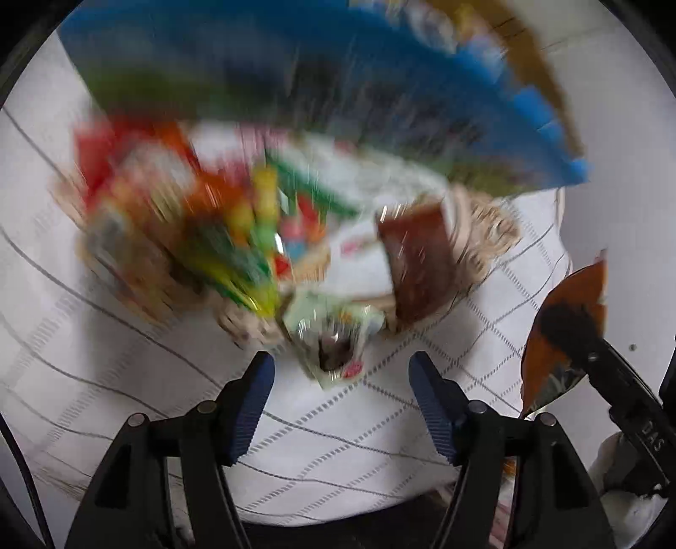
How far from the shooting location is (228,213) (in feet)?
0.422

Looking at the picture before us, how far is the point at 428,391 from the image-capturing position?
9.7 cm

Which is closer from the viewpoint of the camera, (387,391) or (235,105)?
(235,105)

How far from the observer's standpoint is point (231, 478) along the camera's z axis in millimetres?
145

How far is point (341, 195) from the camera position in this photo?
0.491 feet

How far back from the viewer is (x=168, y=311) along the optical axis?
0.421ft

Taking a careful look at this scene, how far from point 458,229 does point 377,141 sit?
0.096 meters

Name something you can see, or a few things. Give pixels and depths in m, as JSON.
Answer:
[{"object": "brown packet", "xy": [418, 262], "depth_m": 0.175}, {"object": "small pale green snack packet", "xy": [334, 334], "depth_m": 0.162}]

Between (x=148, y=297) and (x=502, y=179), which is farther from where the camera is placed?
(x=502, y=179)

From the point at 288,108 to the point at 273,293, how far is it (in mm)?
101

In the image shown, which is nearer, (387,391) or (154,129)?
(154,129)

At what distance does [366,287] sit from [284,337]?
0.059 metres

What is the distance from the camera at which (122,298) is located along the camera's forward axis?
114 millimetres

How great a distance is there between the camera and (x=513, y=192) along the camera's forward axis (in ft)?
0.577

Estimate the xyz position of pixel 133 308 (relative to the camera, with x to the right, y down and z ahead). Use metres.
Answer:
(-0.122, 0.014, 0.119)

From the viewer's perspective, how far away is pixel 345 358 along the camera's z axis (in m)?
0.167

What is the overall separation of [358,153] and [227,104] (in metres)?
0.087

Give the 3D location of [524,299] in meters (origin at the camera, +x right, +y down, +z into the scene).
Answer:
(0.195, 0.015, 0.222)
